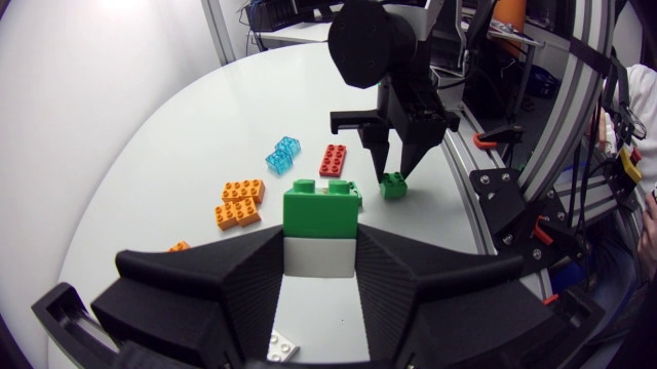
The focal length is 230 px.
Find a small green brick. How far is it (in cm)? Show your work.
Position in the image: (393, 188)
Edges: (379, 187), (406, 184)
Apparent span = √((406 - 379)² + (187 - 184)²) = 27 px
Actual span ≈ 3.6 cm
Distance = focal length · actual span / apparent span = 230 · 3.6 / 27 = 30.7 cm
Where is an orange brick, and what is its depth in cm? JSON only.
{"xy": [244, 206], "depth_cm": 31.8}
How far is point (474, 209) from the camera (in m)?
0.253
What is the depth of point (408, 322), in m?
0.038
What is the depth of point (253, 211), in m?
0.310
